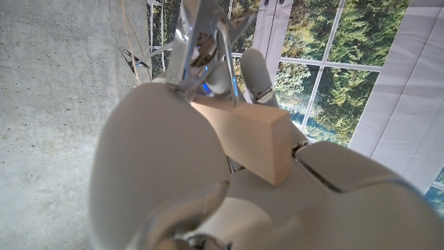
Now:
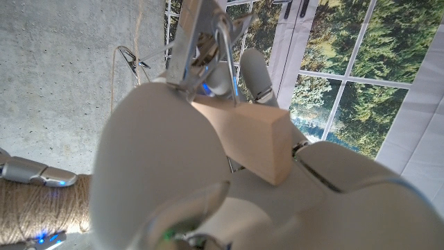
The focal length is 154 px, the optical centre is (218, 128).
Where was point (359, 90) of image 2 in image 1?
[335, 75]
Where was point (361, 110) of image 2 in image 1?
[338, 94]
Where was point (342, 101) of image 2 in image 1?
[320, 86]
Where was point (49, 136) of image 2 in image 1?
[30, 133]
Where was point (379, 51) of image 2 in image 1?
[353, 35]
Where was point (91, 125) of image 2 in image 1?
[75, 120]
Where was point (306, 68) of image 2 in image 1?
[286, 55]
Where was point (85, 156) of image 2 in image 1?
[71, 153]
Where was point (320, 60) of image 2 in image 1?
[299, 46]
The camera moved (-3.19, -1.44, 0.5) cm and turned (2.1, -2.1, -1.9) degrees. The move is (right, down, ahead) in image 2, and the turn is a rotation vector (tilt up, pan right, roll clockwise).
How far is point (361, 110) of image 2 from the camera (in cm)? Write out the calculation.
Match in image 1: (338, 94)
Lens distortion: small
With the camera's turn undone = (338, 94) rotated by (-2.1, 2.1, 1.9) degrees = (347, 103)
Shift in x = 347 - 361 = -14 px
Pixels from centre = 347 - 218 = 129 px
Depth = (focal length * move right - pixels from centre * move ahead) / shift = (154 * (-3.19) - 129 * 0.5) / (-14) = (-491.26 - 64.5) / (-14) = -555.76 / (-14) = 39.7 cm
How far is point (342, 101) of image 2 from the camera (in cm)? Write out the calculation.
Match in image 1: (320, 86)
Lens distortion: small
With the camera's turn undone = (320, 86) rotated by (-2.1, 2.1, 1.9) degrees = (329, 95)
Shift in x = 329 - 342 = -13 px
Pixels from centre = 329 - 218 = 111 px
Depth = (focal length * move right - pixels from centre * move ahead) / shift = (154 * (-3.19) - 111 * 0.5) / (-13) = (-491.26 - 55.5) / (-13) = -546.76 / (-13) = 42.1 cm
